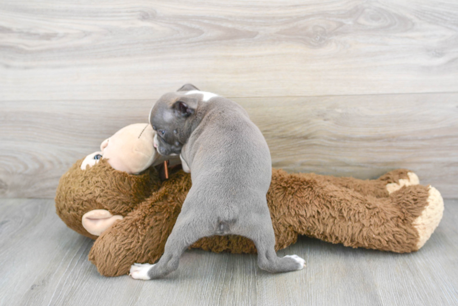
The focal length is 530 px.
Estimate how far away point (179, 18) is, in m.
1.100
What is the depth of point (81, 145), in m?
1.211
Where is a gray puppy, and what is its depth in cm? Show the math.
Pixel: (215, 178)
Edge pixels: (194, 87), (260, 267)
Apparent size = √((260 − 194)² + (267 − 87)²) = 192 px
Actual size ≈ 33.2 cm
Depth = focal length × actual size ÷ apparent size = 530 × 33.2 ÷ 192 = 91.6 cm
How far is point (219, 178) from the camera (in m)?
0.882
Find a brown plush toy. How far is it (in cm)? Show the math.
Pixel: (288, 202)
Edge pixels: (58, 211), (442, 211)
Apparent size = 442 − 58 = 384 px
Actual size ≈ 73.8 cm
Depth = focal length × actual size ÷ apparent size = 530 × 73.8 ÷ 384 = 101.9 cm
